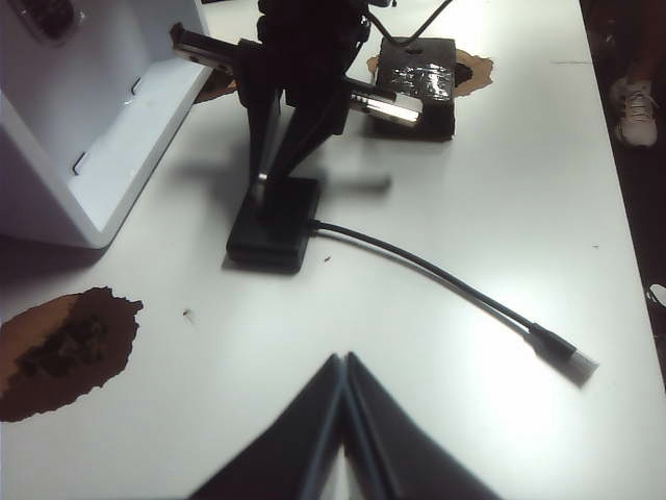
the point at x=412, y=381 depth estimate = 0.28 meters.
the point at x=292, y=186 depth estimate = 0.34 meters.
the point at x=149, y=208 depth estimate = 0.36 meters.
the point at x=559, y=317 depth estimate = 0.29 meters.
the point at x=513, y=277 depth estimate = 0.31 meters.
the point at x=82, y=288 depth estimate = 0.33 meters.
